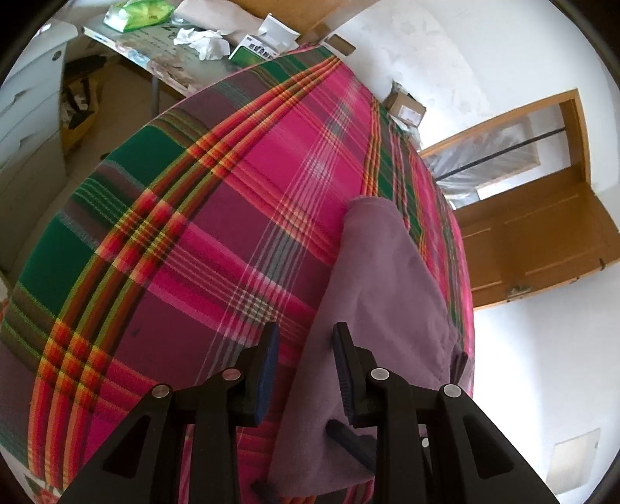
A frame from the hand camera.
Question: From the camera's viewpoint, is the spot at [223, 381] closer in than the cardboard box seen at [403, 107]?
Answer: Yes.

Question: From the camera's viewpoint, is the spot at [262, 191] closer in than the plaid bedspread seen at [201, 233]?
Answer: No.

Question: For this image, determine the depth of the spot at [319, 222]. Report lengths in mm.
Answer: 190 millimeters.

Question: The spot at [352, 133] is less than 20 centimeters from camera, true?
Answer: No.

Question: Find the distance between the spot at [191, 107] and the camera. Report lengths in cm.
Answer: 13.1 centimeters.

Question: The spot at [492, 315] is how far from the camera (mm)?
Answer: 1365 millimeters.

